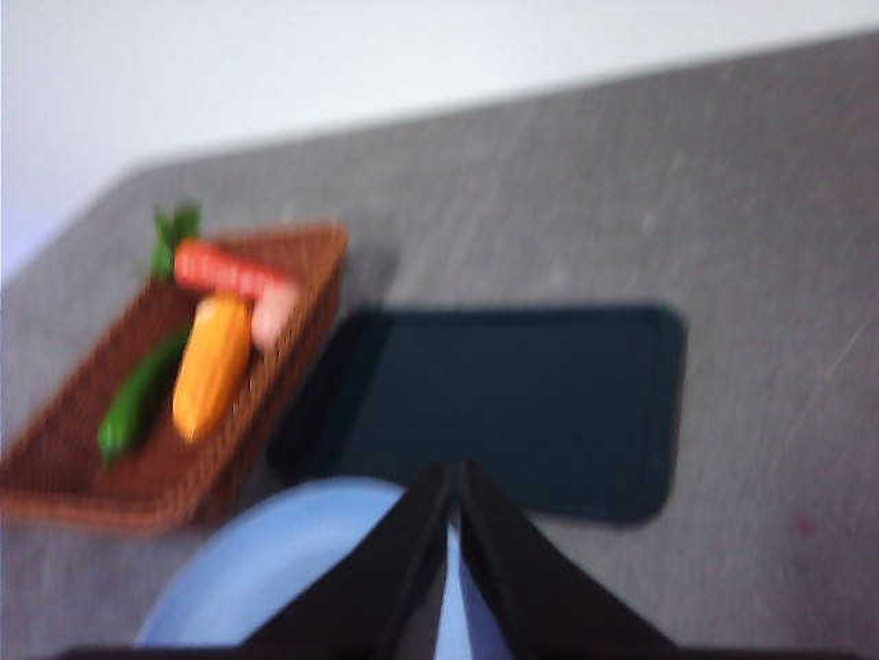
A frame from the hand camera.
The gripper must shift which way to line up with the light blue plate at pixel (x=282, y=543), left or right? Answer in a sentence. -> In the photo, the light blue plate at pixel (x=282, y=543) is found to the left of the gripper.
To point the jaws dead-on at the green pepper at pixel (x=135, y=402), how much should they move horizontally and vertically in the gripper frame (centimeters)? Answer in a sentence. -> The sideways and vertical offset from the gripper's axis to the green pepper at pixel (x=135, y=402) is 24.3 centimeters to the left and 15.5 centimeters down.
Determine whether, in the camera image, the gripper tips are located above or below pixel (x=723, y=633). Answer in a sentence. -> The gripper tips appear above pixel (x=723, y=633) in the camera image.
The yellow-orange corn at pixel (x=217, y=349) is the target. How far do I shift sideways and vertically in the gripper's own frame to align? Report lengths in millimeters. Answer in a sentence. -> Aligning the claw with the yellow-orange corn at pixel (x=217, y=349) in the gripper's frame takes 176 millimeters to the left and 113 millimeters down.
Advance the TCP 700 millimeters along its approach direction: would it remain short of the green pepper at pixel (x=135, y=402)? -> no
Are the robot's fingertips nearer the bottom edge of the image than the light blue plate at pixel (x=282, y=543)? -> No.
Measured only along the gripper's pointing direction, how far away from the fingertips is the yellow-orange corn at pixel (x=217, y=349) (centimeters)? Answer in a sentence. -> Projected onto the approach axis, the distance from the fingertips to the yellow-orange corn at pixel (x=217, y=349) comes to 32.7 centimeters.
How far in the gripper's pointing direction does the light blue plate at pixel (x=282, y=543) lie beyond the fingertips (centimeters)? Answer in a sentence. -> The gripper's remaining advance to be level with the light blue plate at pixel (x=282, y=543) is 19.7 centimeters.
